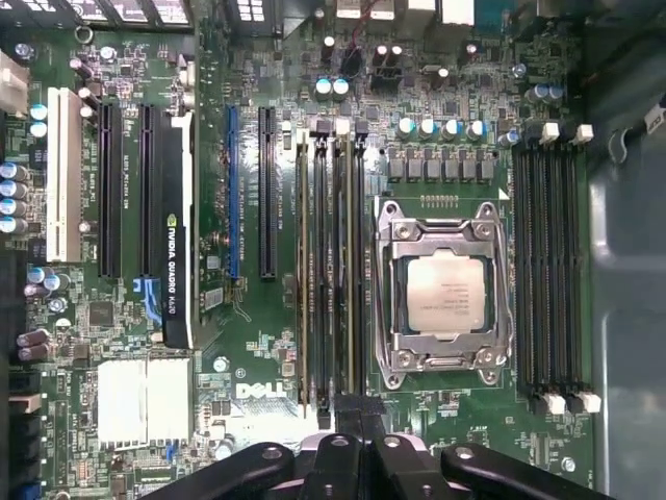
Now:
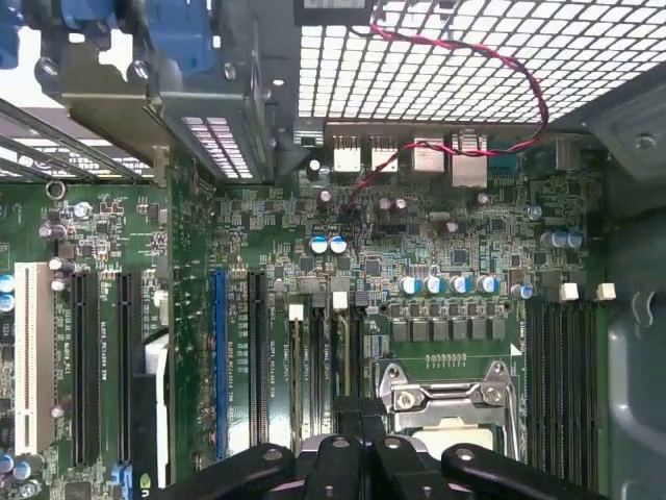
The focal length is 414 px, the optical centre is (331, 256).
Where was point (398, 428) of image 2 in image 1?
[395, 256]
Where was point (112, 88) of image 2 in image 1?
out of view
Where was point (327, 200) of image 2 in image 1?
[330, 46]
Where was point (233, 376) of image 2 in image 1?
[244, 209]
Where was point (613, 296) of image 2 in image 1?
[591, 135]
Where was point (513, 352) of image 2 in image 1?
[501, 196]
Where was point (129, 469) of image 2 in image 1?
[149, 279]
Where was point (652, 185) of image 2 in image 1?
[624, 23]
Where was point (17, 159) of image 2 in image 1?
out of view
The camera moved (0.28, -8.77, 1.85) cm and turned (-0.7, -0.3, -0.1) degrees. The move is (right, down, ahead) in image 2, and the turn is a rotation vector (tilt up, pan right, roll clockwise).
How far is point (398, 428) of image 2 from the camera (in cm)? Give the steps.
In image 1: (395, 256)
Lens distortion: small
Corrected for the turn = (395, 256) rotated by (0.7, 0.3, 0.1) degrees = (397, 251)
Parallax in y = 251 − 428 = -177 px
Pixels from centre = 251 − 256 = -5 px
Depth = (focal length × move down − pixels from centre × move ahead) / parallax = (414 × (-8.77) − (-5) × 1.85) / (-177) = (-3630.78 − (-9.25)) / (-177) = -3621.53 / (-177) = 20.5 cm
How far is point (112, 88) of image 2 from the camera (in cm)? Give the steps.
In image 1: out of view, so can't triangulate
Estimated depth ≈ 9.5 cm
